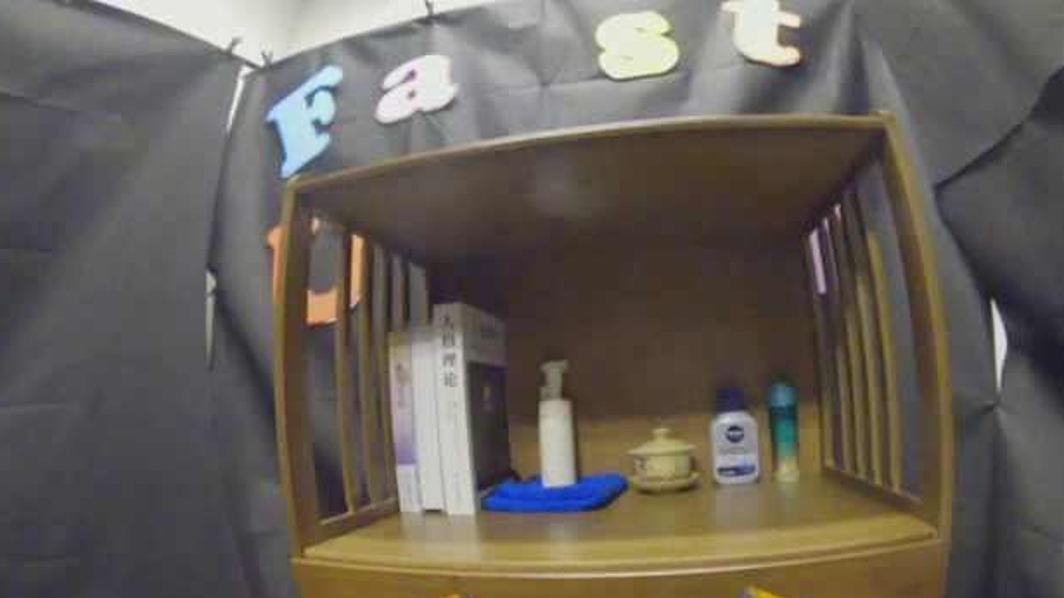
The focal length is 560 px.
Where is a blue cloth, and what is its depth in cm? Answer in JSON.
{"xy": [518, 496], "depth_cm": 63.8}
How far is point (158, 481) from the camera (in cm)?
89.9
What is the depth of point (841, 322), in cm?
61.3
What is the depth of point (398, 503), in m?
0.63
